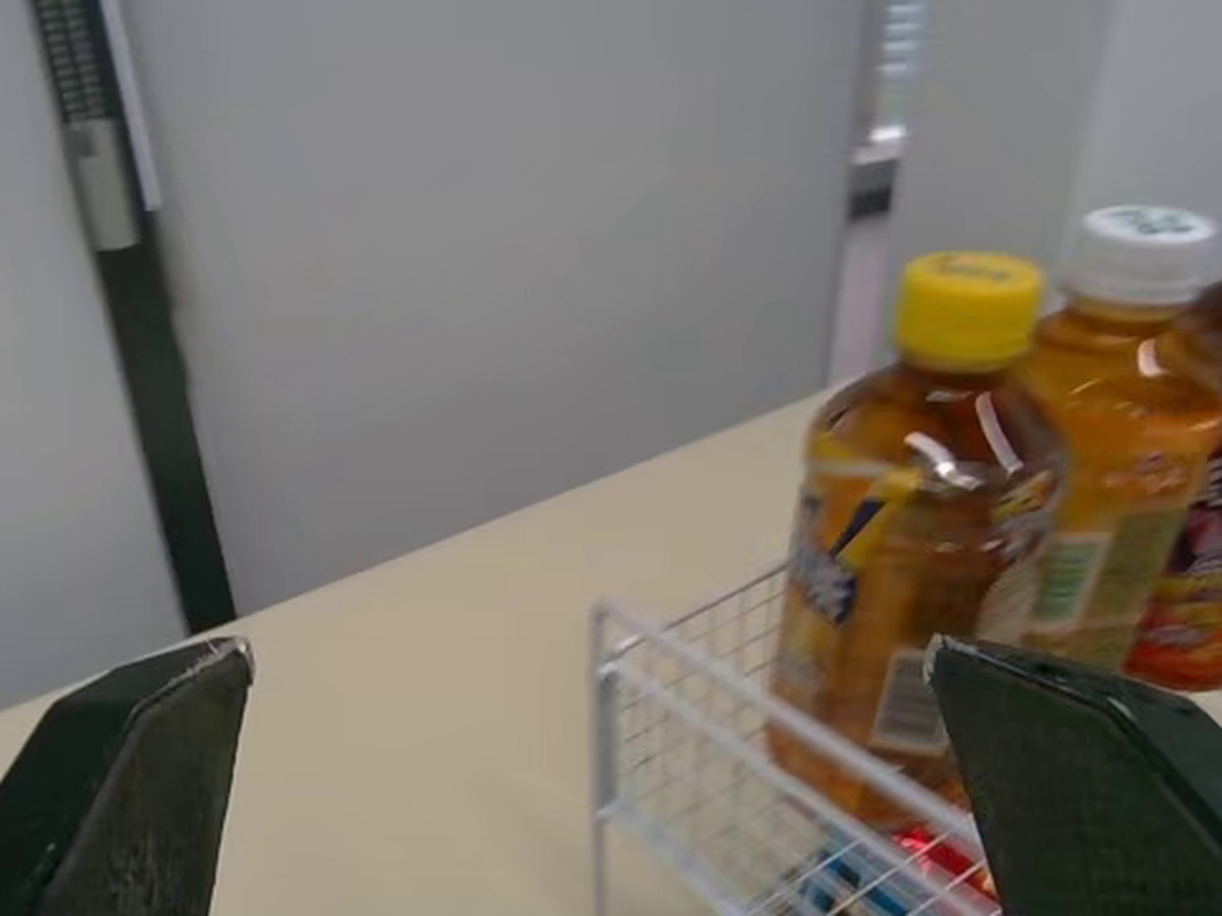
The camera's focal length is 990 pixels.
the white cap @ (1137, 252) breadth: 3.1 centimetres
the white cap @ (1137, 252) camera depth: 22.6 centimetres
